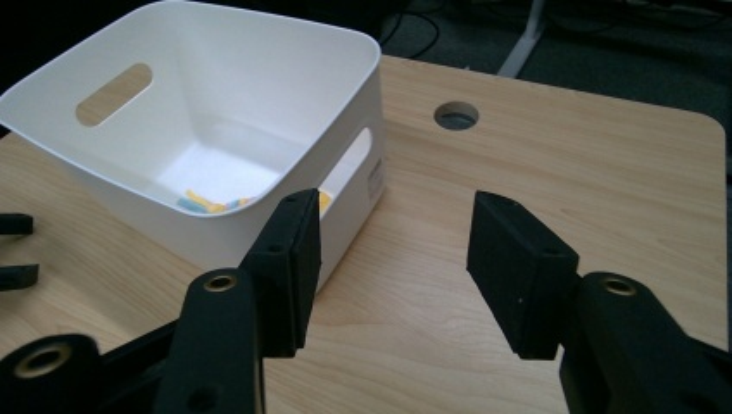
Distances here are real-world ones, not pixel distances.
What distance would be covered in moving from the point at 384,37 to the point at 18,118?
1602 millimetres

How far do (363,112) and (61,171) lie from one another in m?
0.415

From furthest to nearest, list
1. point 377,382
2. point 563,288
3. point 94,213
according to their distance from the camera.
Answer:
point 94,213 > point 377,382 > point 563,288

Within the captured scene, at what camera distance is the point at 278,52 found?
32.9cm

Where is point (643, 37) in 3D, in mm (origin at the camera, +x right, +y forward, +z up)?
(1124, 1498, 691)

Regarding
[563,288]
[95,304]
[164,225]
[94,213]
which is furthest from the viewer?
[94,213]

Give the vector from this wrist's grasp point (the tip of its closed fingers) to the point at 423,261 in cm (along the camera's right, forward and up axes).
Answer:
(4.2, 20.9, -3.7)

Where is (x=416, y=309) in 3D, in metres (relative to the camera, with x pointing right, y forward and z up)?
(0.042, 0.297, -0.080)

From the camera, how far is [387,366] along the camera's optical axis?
27.5 cm

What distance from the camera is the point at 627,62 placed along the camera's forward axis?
4.643 ft

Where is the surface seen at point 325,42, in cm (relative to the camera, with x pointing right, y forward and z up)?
(-3.1, 29.3, 13.0)

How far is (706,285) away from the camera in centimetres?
28.2

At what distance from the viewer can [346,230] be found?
30.2cm

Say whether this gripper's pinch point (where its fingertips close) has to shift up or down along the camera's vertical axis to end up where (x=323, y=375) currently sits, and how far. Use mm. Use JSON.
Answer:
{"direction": "down", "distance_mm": 115}

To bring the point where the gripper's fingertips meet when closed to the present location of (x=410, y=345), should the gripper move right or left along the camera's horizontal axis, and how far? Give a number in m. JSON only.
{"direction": "right", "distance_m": 0.025}

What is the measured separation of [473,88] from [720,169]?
0.247 m

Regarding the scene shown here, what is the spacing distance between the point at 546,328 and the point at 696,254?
31.6cm

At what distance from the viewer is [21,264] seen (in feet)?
1.224

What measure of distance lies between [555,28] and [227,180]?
5.599ft

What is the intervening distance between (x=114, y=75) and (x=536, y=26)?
154.6 centimetres

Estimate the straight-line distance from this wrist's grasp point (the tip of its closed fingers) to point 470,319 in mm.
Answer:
204

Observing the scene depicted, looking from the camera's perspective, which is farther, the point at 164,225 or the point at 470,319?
the point at 470,319

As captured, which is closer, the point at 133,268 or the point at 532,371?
the point at 532,371

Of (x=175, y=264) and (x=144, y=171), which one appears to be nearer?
(x=175, y=264)

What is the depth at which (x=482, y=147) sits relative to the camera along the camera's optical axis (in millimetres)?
391

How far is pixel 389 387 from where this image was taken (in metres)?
0.266

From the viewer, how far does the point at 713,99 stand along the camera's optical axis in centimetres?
126.0
